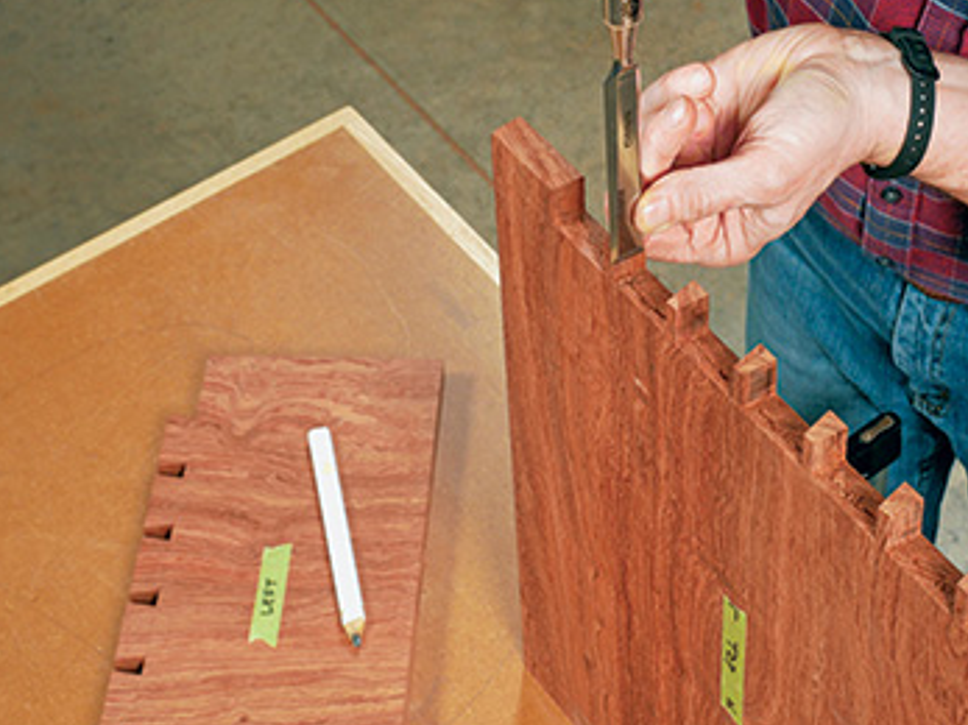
The chisel seen at (623,93) and the white pencil seen at (338,533) are 0.42 meters apart.
A straight line from the wristwatch seen at (916,104) to the reddish brown wood seen at (241,709) would be 0.50 meters long.
Comparing how far the chisel and the white pencil seen at (338,533) are from the camera, the farther is the white pencil.
The distance between the lens and the reddish brown wood seen at (241,709) is 1.42 meters.
